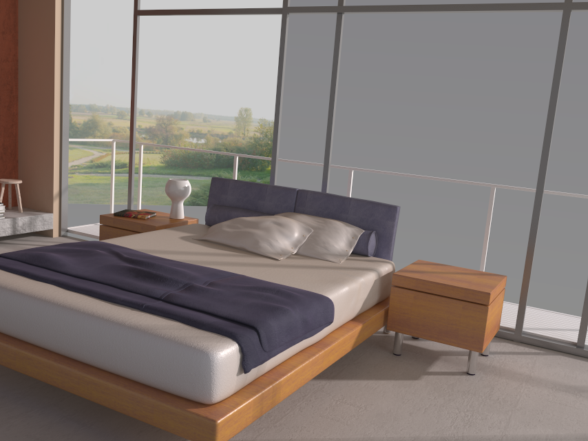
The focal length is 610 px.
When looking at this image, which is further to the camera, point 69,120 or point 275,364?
point 69,120

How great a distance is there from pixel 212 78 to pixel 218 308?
72.4 ft

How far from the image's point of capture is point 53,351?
294 cm

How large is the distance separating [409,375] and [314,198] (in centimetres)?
160

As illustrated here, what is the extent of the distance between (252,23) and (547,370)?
72.6ft

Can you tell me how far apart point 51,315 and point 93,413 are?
0.55 m

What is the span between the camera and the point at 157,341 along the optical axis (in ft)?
8.49

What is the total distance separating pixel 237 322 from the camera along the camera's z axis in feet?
9.15

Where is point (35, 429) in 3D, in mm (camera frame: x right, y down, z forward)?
(-1200, 970, 2818)

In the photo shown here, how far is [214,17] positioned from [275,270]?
848 inches

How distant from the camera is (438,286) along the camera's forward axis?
385 cm

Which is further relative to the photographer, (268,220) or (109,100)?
(109,100)

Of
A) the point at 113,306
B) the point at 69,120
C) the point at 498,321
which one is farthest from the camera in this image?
the point at 69,120

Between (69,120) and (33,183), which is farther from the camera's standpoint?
(69,120)

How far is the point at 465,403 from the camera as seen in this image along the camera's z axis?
346cm

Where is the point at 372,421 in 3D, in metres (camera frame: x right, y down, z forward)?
(0.41, 1.04, 3.16)

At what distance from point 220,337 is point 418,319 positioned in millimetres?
1739

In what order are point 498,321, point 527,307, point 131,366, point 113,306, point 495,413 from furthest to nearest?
point 527,307 > point 498,321 > point 495,413 > point 113,306 > point 131,366

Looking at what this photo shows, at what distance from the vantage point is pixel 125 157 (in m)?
23.3

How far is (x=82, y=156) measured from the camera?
74.5 ft

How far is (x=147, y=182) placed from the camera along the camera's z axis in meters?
23.7

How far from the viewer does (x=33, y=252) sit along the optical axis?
3.58m

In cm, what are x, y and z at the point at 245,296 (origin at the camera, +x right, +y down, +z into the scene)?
(-25, 39, 311)
